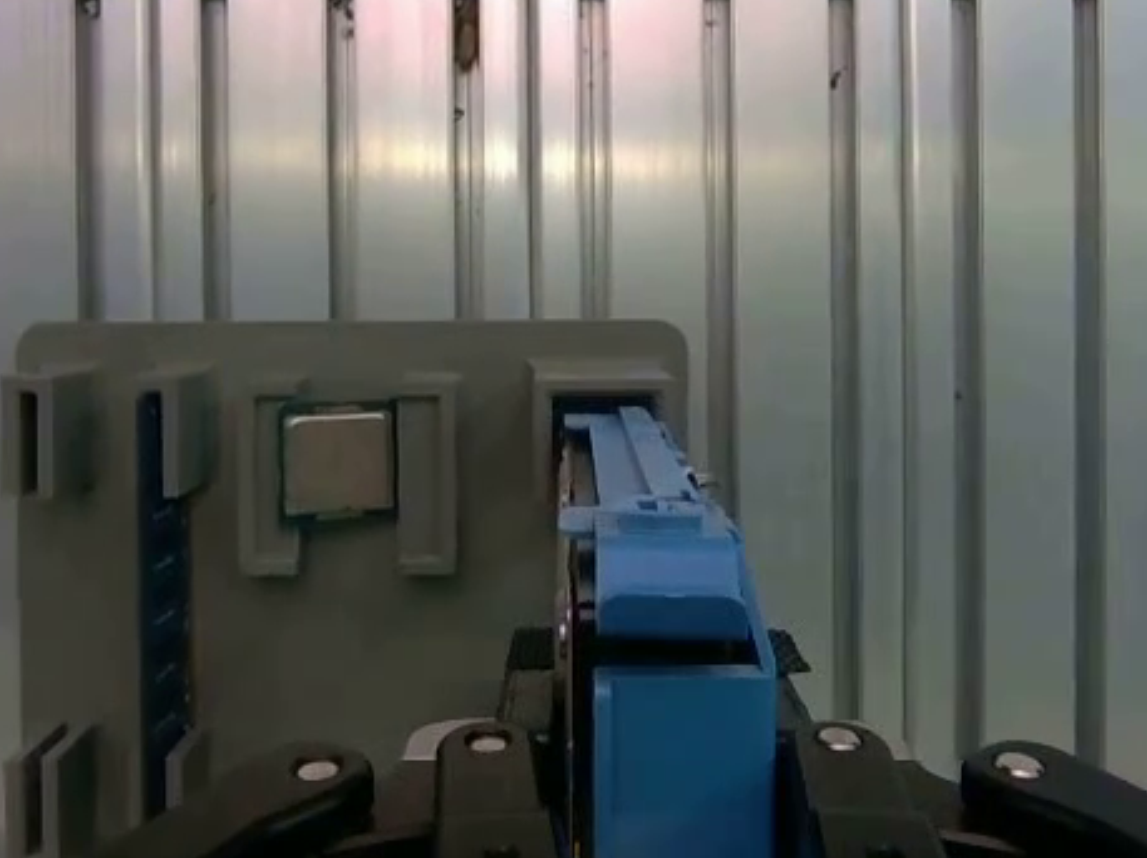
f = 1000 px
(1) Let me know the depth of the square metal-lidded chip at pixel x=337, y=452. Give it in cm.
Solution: 29.9 centimeters
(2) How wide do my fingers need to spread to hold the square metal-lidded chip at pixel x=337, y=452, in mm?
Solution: 32 millimeters
